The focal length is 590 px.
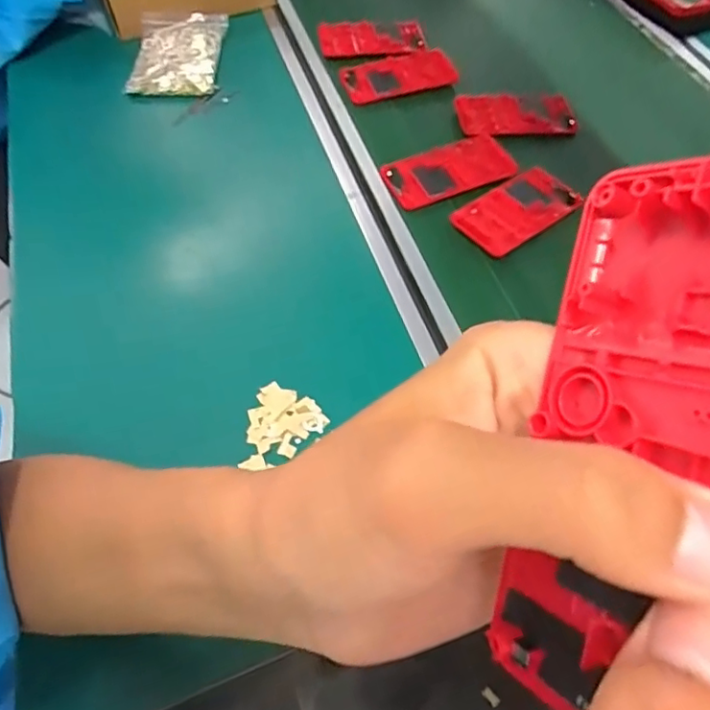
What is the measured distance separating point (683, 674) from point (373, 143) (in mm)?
639

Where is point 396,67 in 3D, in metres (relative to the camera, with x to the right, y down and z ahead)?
(0.049, -0.334, 0.681)

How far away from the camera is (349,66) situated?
26.61 inches

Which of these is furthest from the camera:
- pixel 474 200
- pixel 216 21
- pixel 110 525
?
pixel 216 21

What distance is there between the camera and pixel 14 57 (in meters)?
0.679

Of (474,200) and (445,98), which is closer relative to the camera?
(474,200)

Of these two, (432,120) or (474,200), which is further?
(432,120)

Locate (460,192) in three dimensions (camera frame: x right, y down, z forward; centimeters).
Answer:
(10.0, -15.5, 55.6)

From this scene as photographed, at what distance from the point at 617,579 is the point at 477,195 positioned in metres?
0.495

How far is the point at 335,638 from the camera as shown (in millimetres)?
164

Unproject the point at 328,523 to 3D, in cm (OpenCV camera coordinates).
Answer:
(-0.6, 3.8, 13.0)

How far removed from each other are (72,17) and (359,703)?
2.596 feet

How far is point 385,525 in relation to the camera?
0.384 feet

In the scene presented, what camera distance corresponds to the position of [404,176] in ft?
1.866

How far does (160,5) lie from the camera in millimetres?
698

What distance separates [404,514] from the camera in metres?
0.114

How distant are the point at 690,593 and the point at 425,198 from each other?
1.625ft

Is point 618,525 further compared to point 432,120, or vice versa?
point 432,120

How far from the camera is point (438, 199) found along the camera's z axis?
0.556m

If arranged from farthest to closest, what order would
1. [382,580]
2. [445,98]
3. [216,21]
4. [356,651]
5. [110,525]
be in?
[216,21], [445,98], [110,525], [356,651], [382,580]

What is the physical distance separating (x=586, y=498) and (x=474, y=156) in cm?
54.4

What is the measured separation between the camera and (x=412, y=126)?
2.135 feet

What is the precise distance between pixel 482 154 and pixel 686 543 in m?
0.549
